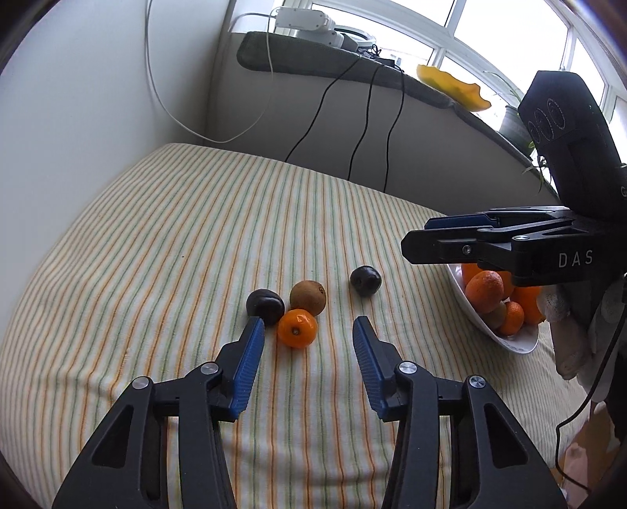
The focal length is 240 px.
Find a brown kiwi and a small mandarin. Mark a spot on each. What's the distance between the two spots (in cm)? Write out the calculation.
Brown kiwi: at (308, 297), depth ≈ 15.4 cm
Small mandarin: at (297, 328), depth ≈ 13.3 cm
Difference across the image ≈ 1.6 cm
Depth difference = 15.4 - 13.3 = 2.1 cm
Straight-line distance = √(difference across the image² + depth difference²) = √(1.6² + 2.1²) = 2.6 cm
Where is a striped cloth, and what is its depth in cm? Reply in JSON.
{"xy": [196, 235], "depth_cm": 18.7}
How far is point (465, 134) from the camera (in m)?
0.388
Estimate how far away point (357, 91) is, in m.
0.355
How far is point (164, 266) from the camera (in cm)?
15.8
